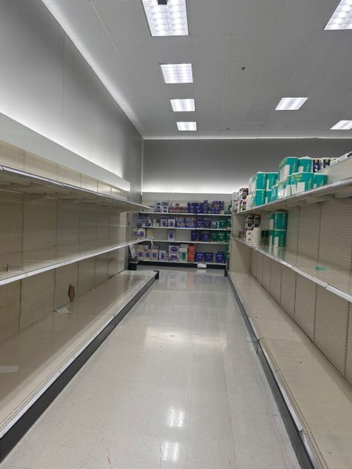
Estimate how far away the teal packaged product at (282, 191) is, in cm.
409.0
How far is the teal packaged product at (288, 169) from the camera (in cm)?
387.7
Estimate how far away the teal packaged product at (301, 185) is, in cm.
338.9
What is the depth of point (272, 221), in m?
5.54
